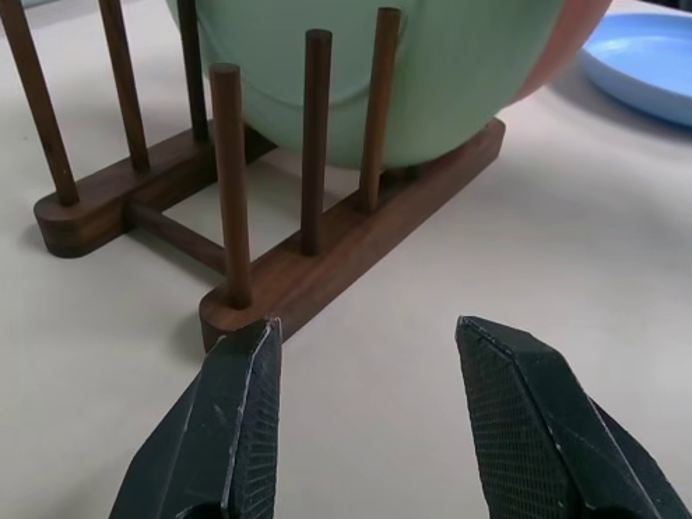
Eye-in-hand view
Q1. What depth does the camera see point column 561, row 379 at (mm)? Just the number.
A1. 76

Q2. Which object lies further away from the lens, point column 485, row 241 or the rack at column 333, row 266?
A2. point column 485, row 241

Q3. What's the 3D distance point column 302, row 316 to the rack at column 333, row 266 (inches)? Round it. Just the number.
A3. 1

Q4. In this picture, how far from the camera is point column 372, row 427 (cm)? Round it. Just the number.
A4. 17

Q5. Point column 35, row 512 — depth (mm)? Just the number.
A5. 135

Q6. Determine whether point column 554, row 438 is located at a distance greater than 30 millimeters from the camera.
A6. yes

